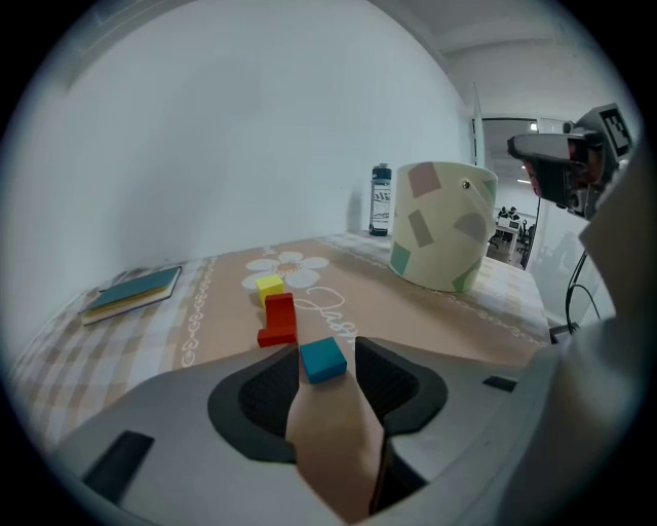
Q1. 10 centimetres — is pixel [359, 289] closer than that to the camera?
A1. No.

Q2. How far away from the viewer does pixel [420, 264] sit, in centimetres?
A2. About 21.4 centimetres.

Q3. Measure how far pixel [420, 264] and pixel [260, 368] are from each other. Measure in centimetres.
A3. About 23.4 centimetres.

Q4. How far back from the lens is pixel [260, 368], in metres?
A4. About 0.066 metres.

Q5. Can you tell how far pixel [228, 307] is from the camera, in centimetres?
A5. About 18.1 centimetres.

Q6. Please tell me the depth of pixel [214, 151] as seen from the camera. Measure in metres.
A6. About 0.303 metres.

